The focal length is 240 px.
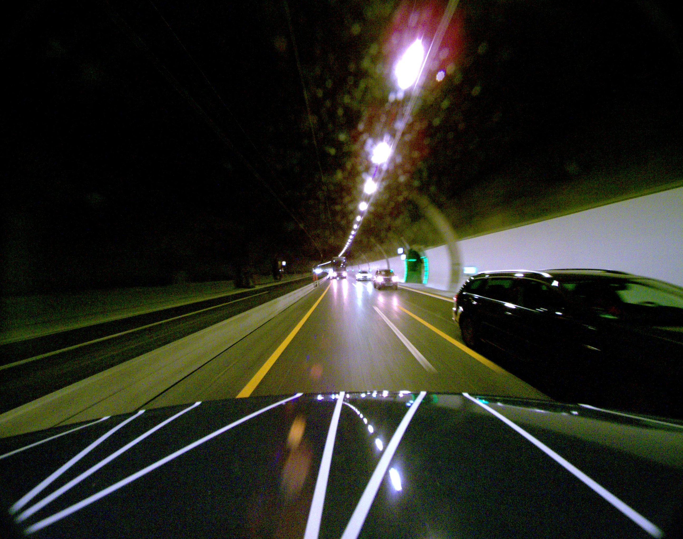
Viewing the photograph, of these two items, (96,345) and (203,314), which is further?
(203,314)

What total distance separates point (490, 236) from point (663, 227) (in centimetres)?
568

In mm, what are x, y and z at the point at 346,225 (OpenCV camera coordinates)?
(511, -6472, 33343)

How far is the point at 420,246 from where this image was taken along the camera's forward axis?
1979 cm

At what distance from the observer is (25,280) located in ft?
24.6

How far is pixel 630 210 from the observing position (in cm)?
553

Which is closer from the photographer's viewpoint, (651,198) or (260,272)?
(651,198)

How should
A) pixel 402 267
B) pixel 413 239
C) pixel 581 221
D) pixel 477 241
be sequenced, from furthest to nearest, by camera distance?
1. pixel 402 267
2. pixel 413 239
3. pixel 477 241
4. pixel 581 221

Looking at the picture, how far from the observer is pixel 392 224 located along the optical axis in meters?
21.9

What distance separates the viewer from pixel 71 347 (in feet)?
19.2

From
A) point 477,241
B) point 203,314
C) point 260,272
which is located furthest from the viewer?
point 260,272

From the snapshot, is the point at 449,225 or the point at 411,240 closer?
the point at 449,225

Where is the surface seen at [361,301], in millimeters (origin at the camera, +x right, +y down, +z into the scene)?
(948, 1541, 12452)

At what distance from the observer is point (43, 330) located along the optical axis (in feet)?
23.5

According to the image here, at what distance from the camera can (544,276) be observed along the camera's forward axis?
27.1 feet

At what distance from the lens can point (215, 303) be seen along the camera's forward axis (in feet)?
43.6

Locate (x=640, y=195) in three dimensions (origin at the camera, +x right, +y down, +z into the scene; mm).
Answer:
(6546, -1677, 5265)

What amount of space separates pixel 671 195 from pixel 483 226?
6.17 meters

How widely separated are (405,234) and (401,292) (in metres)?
6.69

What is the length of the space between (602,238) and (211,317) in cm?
1256

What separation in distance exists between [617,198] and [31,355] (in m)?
13.8

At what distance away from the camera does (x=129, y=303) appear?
10.8m

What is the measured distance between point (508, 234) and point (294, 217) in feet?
65.6
